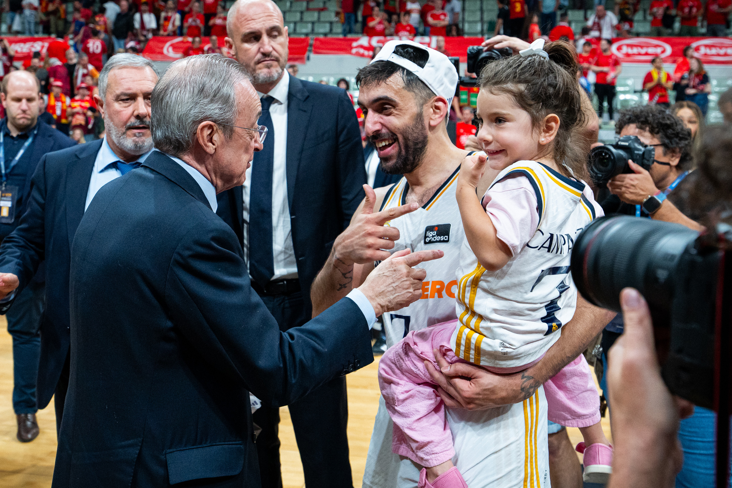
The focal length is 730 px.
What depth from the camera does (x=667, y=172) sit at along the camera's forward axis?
293 cm

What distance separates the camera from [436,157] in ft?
6.71

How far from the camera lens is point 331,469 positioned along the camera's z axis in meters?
2.45

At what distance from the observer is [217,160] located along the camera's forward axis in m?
1.67

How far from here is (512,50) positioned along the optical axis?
6.79 feet

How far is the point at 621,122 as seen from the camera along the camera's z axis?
301cm

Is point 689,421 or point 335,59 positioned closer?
point 689,421

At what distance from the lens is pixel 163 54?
1443 centimetres

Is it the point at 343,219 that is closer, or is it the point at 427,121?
the point at 427,121

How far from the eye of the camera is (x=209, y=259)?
145 cm

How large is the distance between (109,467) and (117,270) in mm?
406

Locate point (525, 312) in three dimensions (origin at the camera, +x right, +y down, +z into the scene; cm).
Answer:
(37, 16, 171)

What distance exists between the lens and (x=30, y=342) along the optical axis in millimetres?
3867

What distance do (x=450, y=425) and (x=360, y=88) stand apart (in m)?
0.98

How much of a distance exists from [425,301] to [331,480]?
0.87 metres

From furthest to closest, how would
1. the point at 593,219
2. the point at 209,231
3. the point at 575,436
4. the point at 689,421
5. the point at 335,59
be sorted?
the point at 335,59 > the point at 575,436 > the point at 689,421 > the point at 593,219 > the point at 209,231

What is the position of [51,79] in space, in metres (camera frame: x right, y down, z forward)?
(-5.67, -2.96, 12.95)

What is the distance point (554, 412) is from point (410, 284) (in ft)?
3.04

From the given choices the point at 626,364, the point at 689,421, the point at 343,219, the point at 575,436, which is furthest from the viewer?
the point at 575,436

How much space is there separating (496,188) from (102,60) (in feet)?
47.4

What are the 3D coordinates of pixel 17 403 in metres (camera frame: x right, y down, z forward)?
(-1.87, 0.86, 3.82)

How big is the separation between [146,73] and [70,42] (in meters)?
13.4
